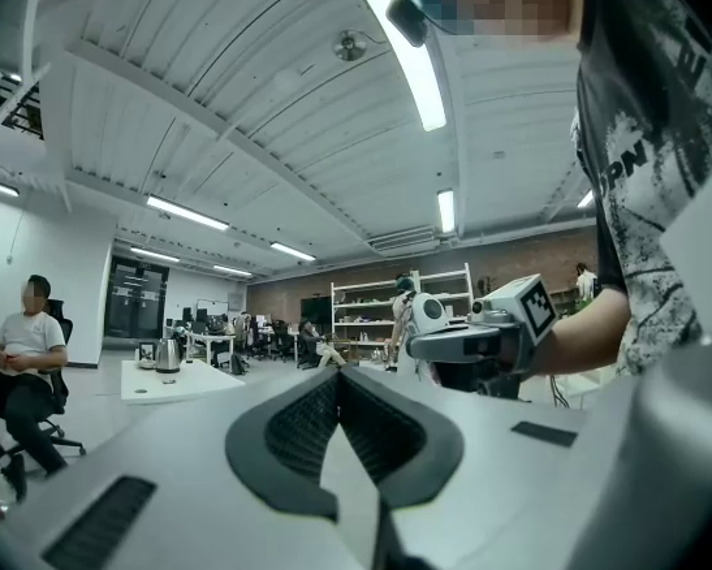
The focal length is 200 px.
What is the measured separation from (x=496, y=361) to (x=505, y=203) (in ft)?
13.30

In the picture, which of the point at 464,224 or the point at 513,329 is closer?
the point at 513,329

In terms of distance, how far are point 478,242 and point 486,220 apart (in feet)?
1.63

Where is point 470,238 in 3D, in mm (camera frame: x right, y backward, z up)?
(2405, -3769, 932)

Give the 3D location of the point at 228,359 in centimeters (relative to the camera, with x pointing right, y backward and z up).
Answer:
(-291.7, -389.7, -179.5)

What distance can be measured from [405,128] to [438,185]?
1.18 metres

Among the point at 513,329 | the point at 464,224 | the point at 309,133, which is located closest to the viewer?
the point at 513,329

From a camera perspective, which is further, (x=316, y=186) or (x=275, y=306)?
(x=275, y=306)

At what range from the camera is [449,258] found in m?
4.24

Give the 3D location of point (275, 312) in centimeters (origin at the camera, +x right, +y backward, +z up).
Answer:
(-245.6, -569.5, -88.4)

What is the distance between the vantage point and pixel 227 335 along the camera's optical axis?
3.45m

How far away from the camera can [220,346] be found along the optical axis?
11.514 ft

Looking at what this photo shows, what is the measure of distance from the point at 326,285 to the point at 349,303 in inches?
36.62

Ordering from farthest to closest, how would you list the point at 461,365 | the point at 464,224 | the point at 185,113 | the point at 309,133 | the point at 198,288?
the point at 198,288 → the point at 464,224 → the point at 309,133 → the point at 185,113 → the point at 461,365

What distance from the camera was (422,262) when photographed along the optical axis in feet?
14.70

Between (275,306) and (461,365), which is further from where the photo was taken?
(275,306)

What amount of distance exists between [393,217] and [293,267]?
125.43 inches

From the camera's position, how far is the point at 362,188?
8.500 feet

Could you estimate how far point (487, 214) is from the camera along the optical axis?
3.31 m

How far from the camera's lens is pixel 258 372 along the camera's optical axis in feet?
11.93

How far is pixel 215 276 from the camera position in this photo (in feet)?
16.69

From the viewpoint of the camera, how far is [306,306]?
5213 millimetres

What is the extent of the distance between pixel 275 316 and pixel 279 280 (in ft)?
3.76
